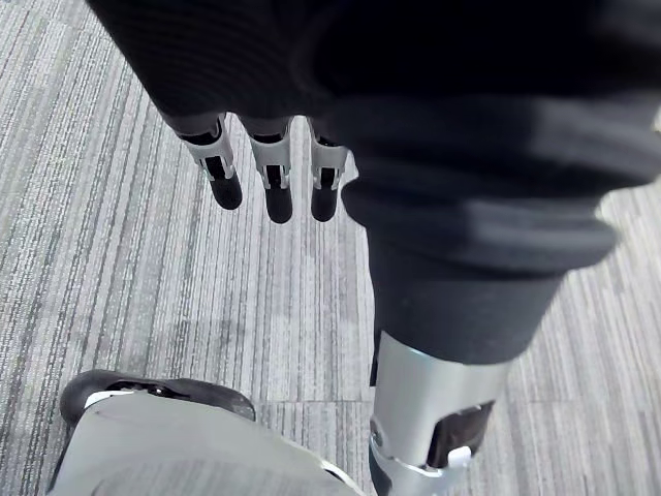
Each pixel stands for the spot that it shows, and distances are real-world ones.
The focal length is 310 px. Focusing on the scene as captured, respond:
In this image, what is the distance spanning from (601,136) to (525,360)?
2.039 feet

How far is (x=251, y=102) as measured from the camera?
76 mm

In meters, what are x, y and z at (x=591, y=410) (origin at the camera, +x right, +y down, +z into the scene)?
(0.495, 0.300, 0.607)

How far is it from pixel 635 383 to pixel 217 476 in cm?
95.2

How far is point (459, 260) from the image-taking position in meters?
0.058

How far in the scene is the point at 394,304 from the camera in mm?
70

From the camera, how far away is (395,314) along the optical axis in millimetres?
72

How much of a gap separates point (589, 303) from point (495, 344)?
832 mm

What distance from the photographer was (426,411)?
77 millimetres

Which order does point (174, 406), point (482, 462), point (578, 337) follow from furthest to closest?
point (578, 337), point (482, 462), point (174, 406)

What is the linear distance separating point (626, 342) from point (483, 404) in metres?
0.934

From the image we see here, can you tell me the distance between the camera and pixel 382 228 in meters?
0.064

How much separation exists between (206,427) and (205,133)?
0.162m

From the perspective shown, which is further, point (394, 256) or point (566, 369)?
point (566, 369)

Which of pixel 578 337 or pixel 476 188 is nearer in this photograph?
pixel 476 188

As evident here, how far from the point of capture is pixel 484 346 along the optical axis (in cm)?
6.7

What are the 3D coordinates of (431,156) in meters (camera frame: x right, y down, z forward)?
(0.017, -0.018, 0.056)

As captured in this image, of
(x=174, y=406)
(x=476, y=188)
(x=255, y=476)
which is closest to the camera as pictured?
(x=476, y=188)

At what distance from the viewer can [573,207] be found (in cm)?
5.5

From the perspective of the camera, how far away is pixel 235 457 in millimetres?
153

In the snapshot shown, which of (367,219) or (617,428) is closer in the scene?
(367,219)

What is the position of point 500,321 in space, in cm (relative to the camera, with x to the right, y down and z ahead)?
(3.4, 1.3, 6.5)
